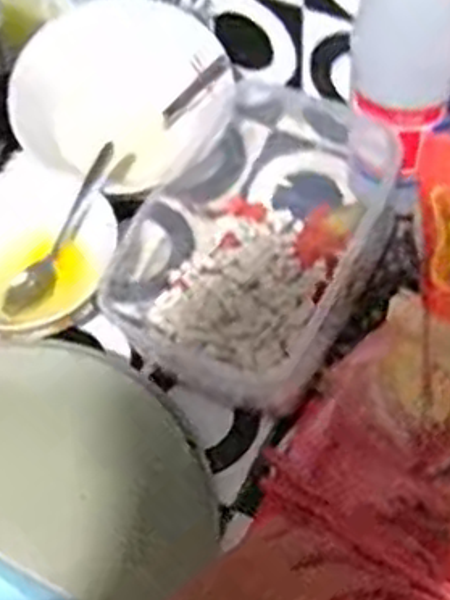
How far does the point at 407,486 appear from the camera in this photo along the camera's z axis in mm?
543

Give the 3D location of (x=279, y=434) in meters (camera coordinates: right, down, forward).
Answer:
(0.036, 0.088, 0.603)

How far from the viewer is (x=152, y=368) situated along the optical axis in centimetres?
63.2

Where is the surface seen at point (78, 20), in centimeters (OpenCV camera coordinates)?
(-10.1, -19.3, 70.0)

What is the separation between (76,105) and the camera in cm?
70.8

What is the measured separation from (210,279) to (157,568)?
197 millimetres

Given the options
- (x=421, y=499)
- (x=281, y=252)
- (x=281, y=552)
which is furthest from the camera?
(x=281, y=252)

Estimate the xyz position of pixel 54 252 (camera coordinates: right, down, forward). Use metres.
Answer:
(-0.113, -0.030, 0.645)

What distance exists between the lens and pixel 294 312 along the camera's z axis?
600mm

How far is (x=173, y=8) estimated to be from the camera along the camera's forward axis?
0.691 metres

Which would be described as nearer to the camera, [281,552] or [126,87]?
[281,552]

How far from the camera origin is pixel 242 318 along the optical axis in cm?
60.4

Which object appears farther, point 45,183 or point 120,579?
point 45,183

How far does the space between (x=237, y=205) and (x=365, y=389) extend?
184 millimetres

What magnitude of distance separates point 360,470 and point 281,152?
270mm

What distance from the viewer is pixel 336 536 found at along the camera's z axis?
0.514 metres

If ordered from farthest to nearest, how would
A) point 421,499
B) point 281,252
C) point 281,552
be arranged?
1. point 281,252
2. point 421,499
3. point 281,552

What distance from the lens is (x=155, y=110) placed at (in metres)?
0.703

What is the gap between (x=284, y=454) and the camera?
1.911 ft

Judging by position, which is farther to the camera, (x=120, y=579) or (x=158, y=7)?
(x=158, y=7)

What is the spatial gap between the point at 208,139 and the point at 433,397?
0.243 m

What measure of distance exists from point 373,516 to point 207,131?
0.941 ft

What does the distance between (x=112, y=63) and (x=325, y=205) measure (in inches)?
7.15
